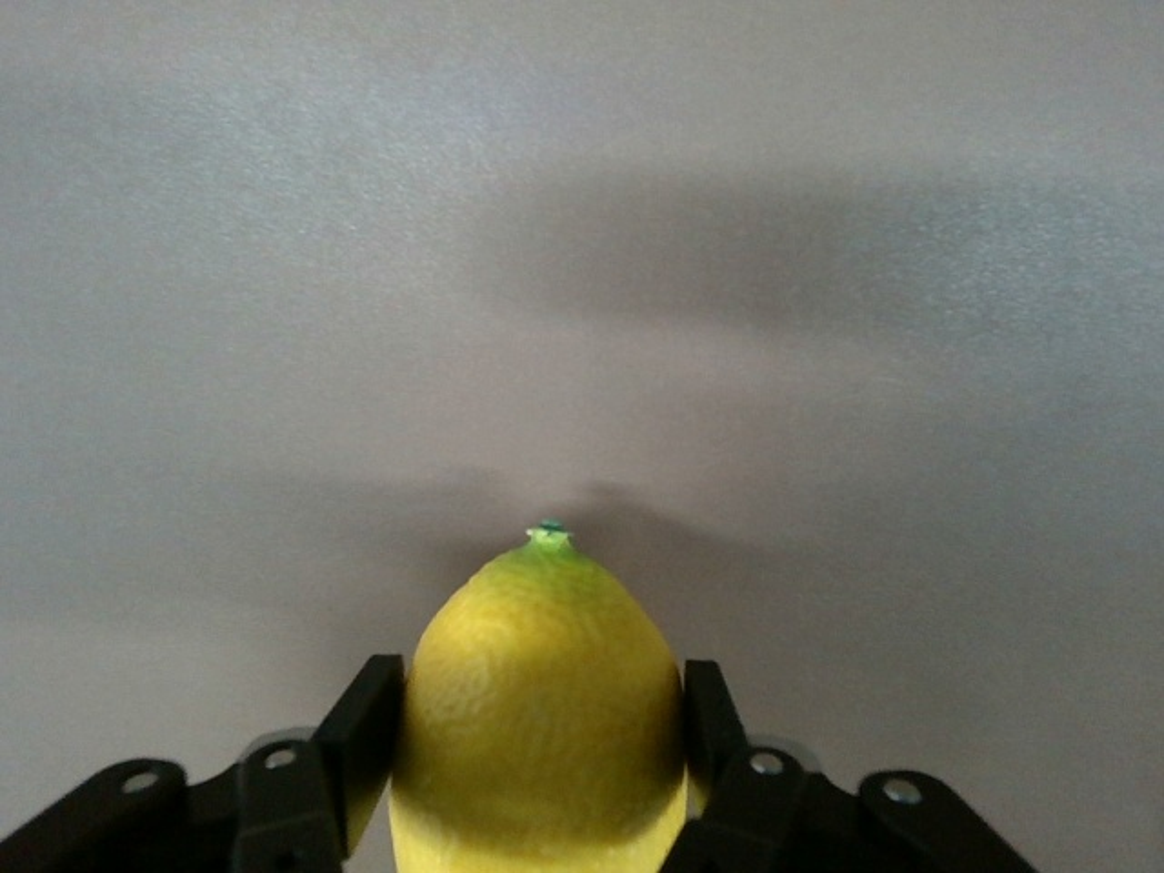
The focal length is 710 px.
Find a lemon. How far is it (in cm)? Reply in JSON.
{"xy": [539, 712], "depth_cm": 12.8}
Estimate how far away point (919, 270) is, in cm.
16.6
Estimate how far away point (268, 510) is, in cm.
19.2
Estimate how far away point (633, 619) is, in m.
0.150
